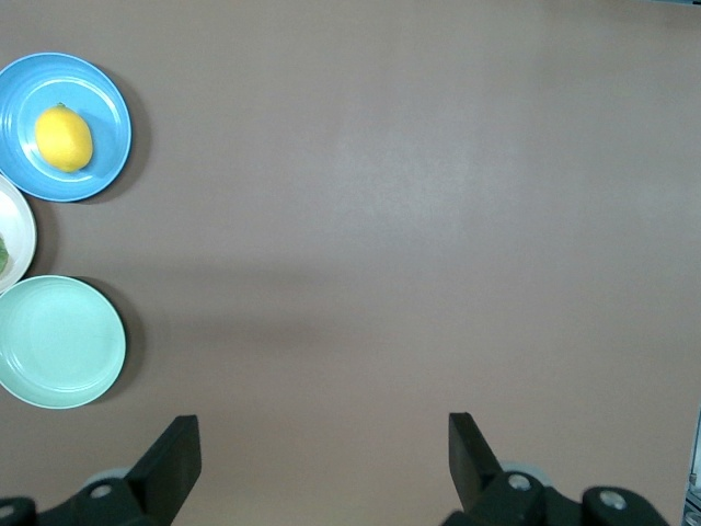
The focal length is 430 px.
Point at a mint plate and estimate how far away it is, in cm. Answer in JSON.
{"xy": [61, 343], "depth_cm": 62.9}
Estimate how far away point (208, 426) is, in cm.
65.8
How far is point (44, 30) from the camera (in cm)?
58.6
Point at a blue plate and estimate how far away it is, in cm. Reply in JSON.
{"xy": [107, 148], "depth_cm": 60.0}
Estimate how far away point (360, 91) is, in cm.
61.0
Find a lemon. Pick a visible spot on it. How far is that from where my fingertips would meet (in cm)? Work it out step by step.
Where the fingertips would meet: at (324, 419), depth ~ 16.4 cm
Lemon: at (64, 138), depth ~ 54.1 cm
Forward = object depth - fingertip depth = 54.1 - 16.4 = 37.7 cm
Right of the fingertips ~ -36.1 cm
Down from the fingertips ~ -22.2 cm
Total distance = sqrt(forward**2 + right**2 + down**2) = sqrt(37.7**2 + (-36.1)**2 + (-22.2)**2) = 56.7 cm
